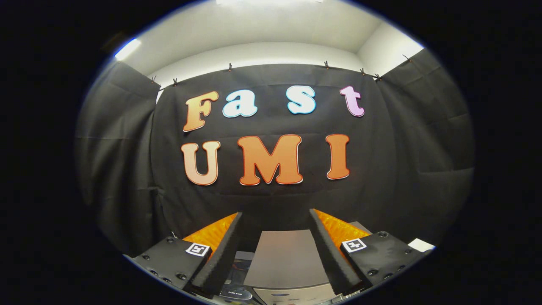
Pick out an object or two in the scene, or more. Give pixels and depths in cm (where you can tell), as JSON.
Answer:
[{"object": "black cloth wall", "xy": [271, 199], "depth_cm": 77.5}, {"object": "washing machine", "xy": [284, 260]}]

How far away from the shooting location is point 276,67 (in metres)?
0.85

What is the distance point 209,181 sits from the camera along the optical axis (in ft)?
2.58

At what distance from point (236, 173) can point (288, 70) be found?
923mm

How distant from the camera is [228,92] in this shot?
83.6 centimetres

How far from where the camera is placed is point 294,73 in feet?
2.76

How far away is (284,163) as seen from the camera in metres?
0.78

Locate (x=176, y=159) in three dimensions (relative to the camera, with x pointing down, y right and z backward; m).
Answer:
(0.037, -0.711, -0.800)

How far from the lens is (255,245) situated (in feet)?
2.49

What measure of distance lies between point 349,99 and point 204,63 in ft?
4.39

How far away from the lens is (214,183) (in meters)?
0.79

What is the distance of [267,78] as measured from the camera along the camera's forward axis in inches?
33.16

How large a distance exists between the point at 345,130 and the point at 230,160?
0.76 meters

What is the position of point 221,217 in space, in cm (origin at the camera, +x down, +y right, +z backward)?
(48.7, -36.4, -78.2)

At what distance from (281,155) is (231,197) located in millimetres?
428
